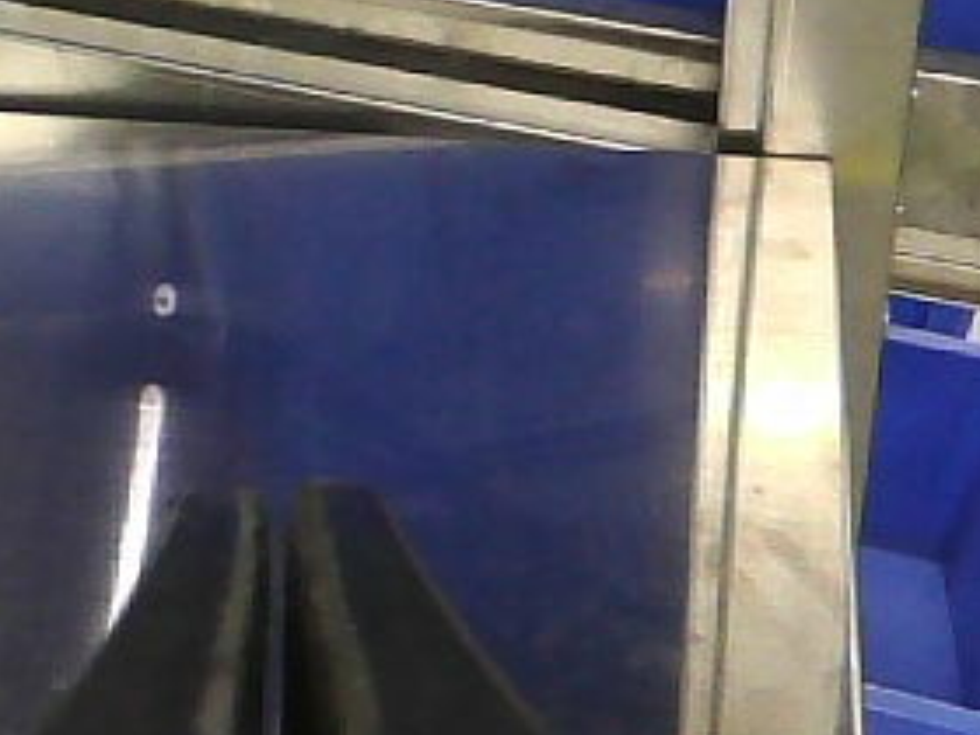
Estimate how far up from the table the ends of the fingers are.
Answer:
I'd estimate 235 millimetres.
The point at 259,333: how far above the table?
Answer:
It's 0 millimetres up.
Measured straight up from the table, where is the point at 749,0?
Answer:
It's 63 millimetres up.
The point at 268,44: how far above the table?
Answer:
Its height is 19 millimetres.
